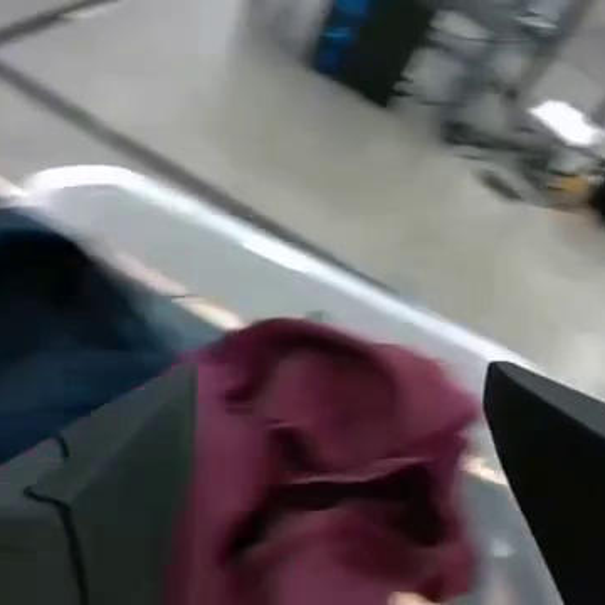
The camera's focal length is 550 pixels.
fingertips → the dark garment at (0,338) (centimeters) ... 13.2
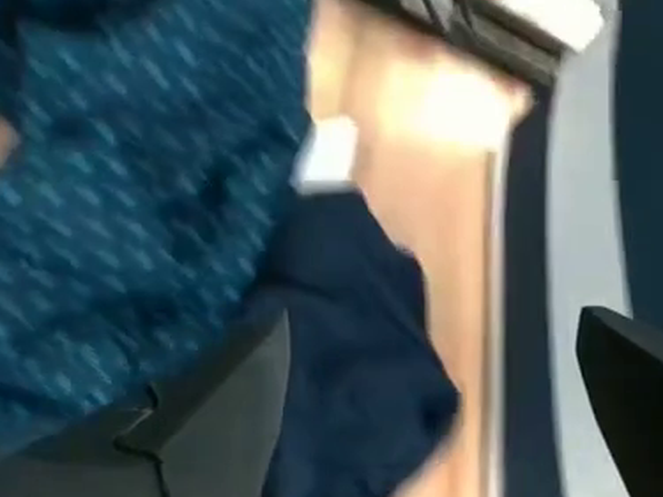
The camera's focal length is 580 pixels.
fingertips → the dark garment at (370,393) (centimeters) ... 19.2
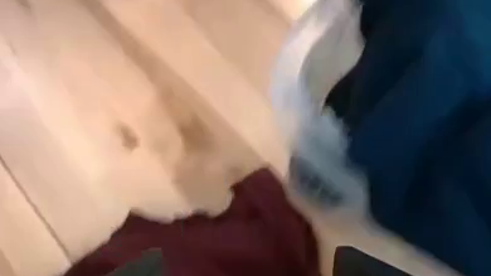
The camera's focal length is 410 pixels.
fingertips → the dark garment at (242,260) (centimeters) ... 14.5
